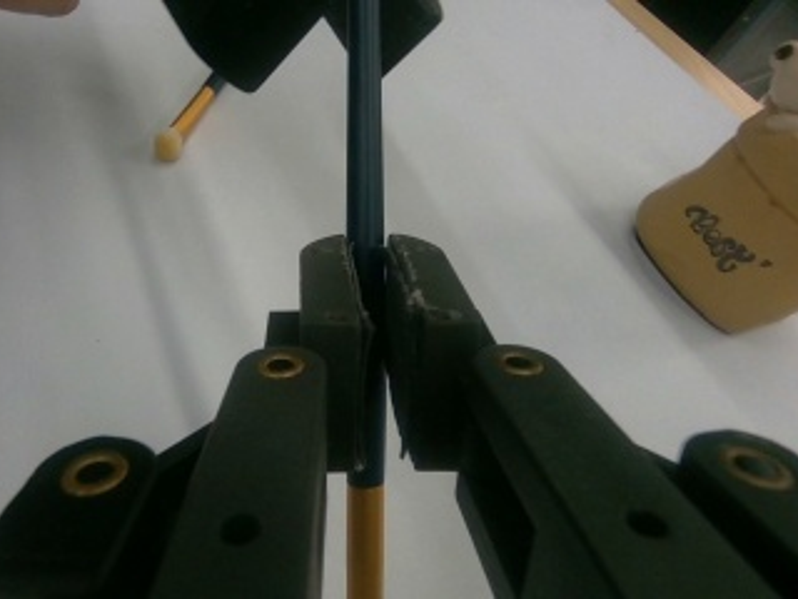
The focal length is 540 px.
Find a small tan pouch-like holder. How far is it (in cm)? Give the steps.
Location: (749, 223)
Edge pixels: (746, 121), (746, 328)
Size in pixels = 328 - 121 = 207 px
True size ≈ 8.7 cm
Depth = focal length · true size / size in pixels = 540 · 8.7 / 207 = 22.7 cm
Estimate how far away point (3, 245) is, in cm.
18.6
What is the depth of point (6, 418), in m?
0.154
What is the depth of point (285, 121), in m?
0.259
